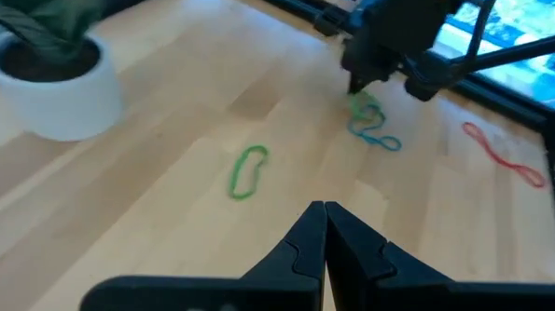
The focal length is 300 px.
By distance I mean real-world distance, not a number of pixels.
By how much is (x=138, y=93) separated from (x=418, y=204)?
0.374 metres

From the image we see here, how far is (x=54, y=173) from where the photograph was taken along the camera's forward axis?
29.4 centimetres

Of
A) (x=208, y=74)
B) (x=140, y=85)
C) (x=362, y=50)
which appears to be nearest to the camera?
(x=362, y=50)

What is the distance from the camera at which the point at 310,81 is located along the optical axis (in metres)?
0.473

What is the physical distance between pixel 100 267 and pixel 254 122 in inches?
9.02

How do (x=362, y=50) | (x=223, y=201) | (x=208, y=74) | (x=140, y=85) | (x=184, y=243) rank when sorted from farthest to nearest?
(x=208, y=74) > (x=140, y=85) > (x=362, y=50) > (x=223, y=201) > (x=184, y=243)

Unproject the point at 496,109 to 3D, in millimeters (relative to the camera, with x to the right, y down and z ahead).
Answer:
(403, -85, 540)

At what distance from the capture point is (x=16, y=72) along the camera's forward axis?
27.5cm

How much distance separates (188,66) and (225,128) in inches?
4.91

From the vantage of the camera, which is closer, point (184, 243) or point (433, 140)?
point (184, 243)

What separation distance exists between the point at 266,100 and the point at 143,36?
208 millimetres

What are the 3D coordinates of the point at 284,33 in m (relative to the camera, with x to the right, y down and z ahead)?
(0.012, -0.219, 0.543)

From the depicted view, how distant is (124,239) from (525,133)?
0.640 meters

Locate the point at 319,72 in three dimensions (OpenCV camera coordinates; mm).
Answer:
(69, -136, 495)

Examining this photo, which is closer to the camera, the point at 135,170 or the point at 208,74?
the point at 135,170

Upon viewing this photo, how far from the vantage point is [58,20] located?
0.239 m

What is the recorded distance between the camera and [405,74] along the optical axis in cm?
38.3

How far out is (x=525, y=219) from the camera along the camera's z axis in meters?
0.392

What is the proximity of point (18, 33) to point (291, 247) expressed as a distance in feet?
0.971

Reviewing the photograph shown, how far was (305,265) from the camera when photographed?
0.061 metres

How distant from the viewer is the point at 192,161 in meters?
0.336

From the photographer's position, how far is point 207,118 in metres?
0.380
